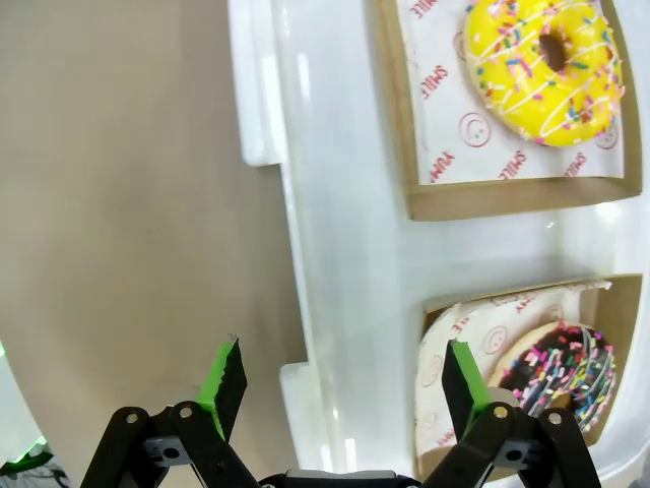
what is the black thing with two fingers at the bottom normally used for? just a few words gripping and picking things up
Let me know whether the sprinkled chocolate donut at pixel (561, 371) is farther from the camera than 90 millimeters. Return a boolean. true
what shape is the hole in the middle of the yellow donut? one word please round
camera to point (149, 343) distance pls 201 millimeters from the camera.
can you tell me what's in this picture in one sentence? a black gripper with green on its fingers is over a white plastic surface holding two sprinkled donuts, one yellow and one chocolate, in paper-lined cardboard boxes.
